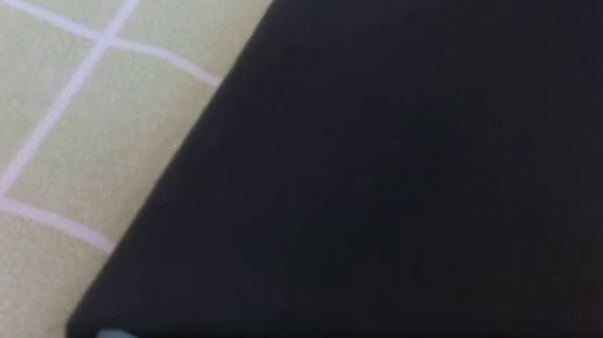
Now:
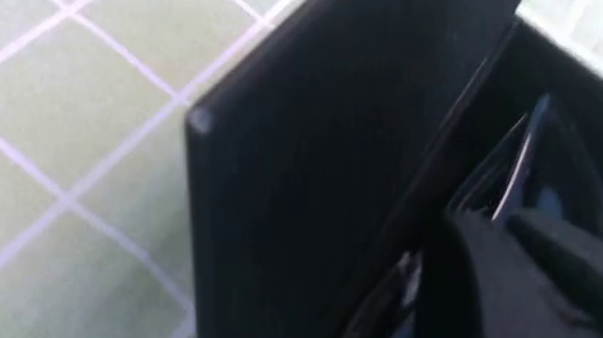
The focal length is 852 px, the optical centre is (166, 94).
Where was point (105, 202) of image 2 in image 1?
[38, 189]
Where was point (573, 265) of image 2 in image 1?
on the gripper
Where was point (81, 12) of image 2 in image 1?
out of view
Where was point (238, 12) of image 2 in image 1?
out of view
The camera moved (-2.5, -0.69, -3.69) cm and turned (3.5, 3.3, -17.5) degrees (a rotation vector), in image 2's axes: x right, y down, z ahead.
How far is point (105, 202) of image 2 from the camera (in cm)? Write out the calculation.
Match in image 1: (38, 189)
Lens distortion: small
With the camera's turn undone = (38, 189) rotated by (-3.5, -3.3, 17.5) degrees = (-44, 191)
Disparity in x = -44 - 105 = -149 px
Pixels from centre = -44 - 166 = -210 px
Depth = (focal length × move right - pixels from centre × move ahead) / disparity = (852 × (-2.5) - (-210) × (-3.69)) / (-149) = (-2130 - 774.9) / (-149) = -2904.9 / (-149) = 19.5 cm
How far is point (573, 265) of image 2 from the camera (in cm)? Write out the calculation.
Match in image 1: it moves with the camera, so can't triangulate
Estimated depth ≈ 9.7 cm
